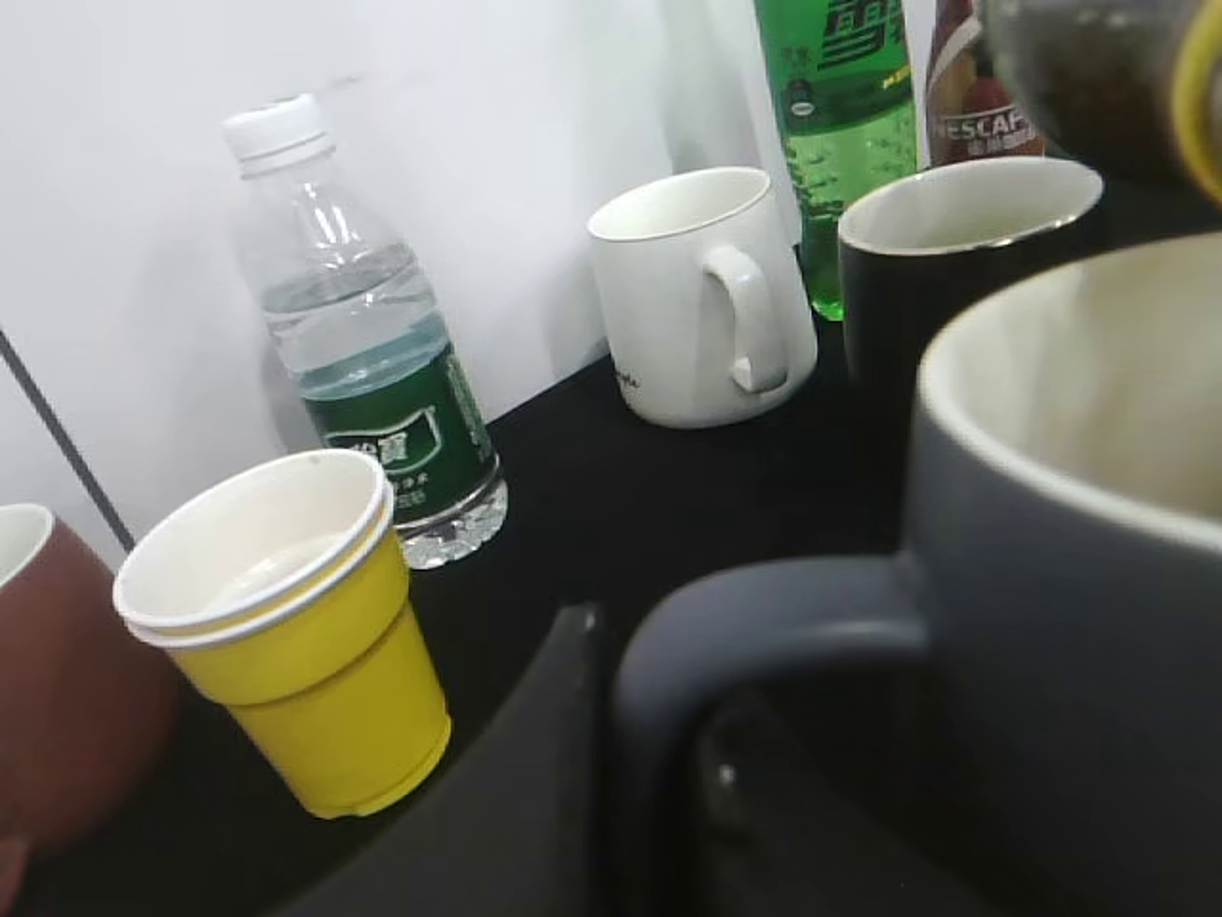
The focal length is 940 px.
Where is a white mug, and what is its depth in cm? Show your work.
Location: (707, 310)
Edge pixels: (606, 325), (798, 274)
Apparent size = √((798 - 606)² + (325 - 274)²) = 199 px
True size ≈ 8.1 cm
Depth = focal length × true size / apparent size = 940 × 8.1 / 199 = 38.3 cm
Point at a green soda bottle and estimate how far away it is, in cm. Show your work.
Location: (833, 52)
Edge pixels: (787, 162), (914, 139)
Apparent size = √((914 - 787)² + (162 - 139)²) = 129 px
True size ≈ 5.4 cm
Depth = focal length × true size / apparent size = 940 × 5.4 / 129 = 39.3 cm
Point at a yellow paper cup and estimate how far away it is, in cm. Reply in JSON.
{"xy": [325, 677], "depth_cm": 23.0}
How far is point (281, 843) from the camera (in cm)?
25.2
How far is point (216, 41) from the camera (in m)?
0.347
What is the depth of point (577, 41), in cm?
43.4
